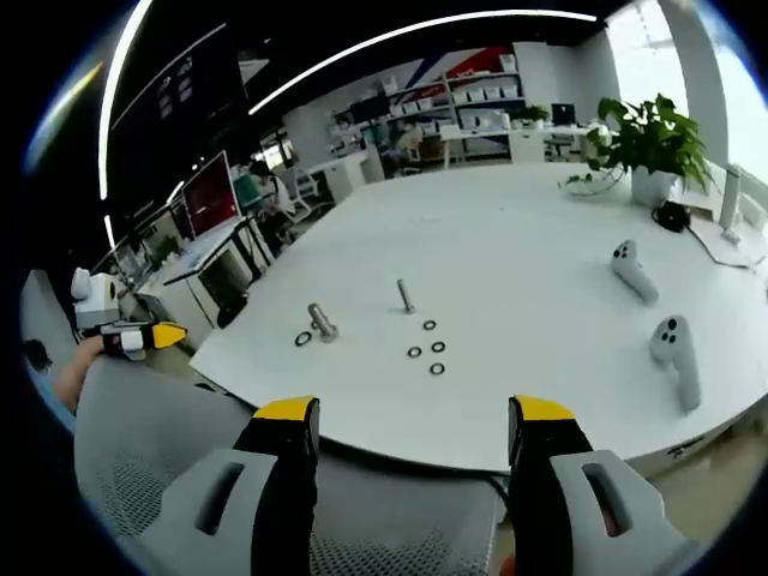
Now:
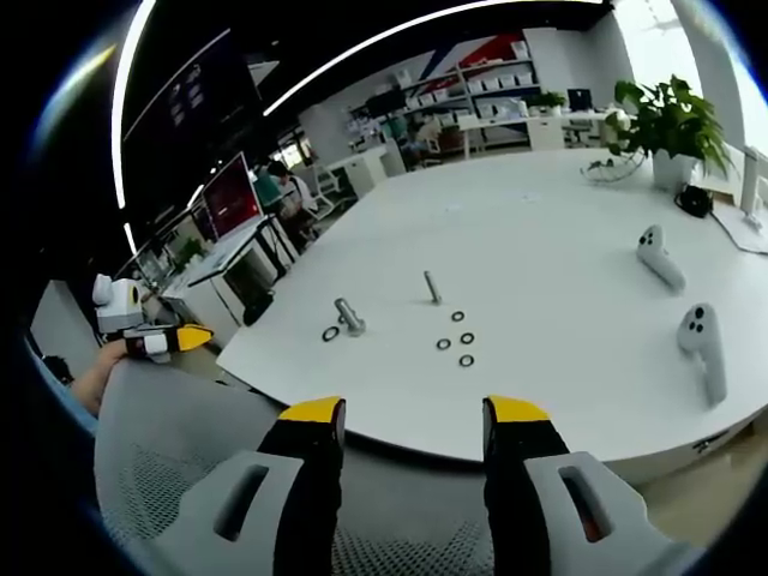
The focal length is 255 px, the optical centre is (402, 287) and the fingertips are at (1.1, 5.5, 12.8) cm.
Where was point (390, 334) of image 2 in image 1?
[362, 340]
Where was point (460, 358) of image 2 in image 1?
[430, 366]
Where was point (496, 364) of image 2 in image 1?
[467, 371]
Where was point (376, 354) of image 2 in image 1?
[348, 360]
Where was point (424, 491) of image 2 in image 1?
[398, 496]
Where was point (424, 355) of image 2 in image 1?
[394, 363]
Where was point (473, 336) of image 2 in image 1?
[444, 345]
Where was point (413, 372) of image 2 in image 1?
[384, 379]
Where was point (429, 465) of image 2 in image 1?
[401, 471]
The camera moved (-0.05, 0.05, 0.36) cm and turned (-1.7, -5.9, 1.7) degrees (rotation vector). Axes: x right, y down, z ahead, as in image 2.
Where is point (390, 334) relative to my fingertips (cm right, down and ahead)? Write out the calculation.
Match in image 1: (362, 340)
Lens distortion: small
Corrected for the turn = (362, 340) rotated by (1.7, 5.9, -1.7) degrees = (390, 332)
Disparity in y = 332 - 334 = -2 px, too small to triangulate
Depth by eye: about 38.8 cm
Right of the camera = (x - centre x) * depth / focal length = (390 - 402) * 38.8 / 255 = -1.8 cm
Down from the camera = (y - centre y) * depth / focal length = (334 - 287) * 38.8 / 255 = 7.2 cm
From the fingertips = (right, down, depth) - fingertips = (-1.8, 7.2, 38.8) - (1.1, 5.5, 12.8) = (-2.9, 1.7, 26.0) cm
Is that point where the fingertips would close? no
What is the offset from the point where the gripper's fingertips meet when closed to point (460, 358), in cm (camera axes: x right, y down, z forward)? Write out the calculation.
Match in image 1: (430, 366)
Lens distortion: small
Corrected for the turn = (430, 366) rotated by (1.7, 5.9, -1.7) degrees = (459, 358)
Disparity in x = 459 - 460 = -1 px, too small to triangulate
Depth by eye: about 30.9 cm
Right of the camera: about 7.3 cm
Down from the camera: about 9.0 cm
From the fingertips = (right, down, depth) - fingertips = (7.3, 9.0, 30.9) - (1.1, 5.5, 12.8) = (6.2, 3.5, 18.1) cm
Is that point where the fingertips would close? no
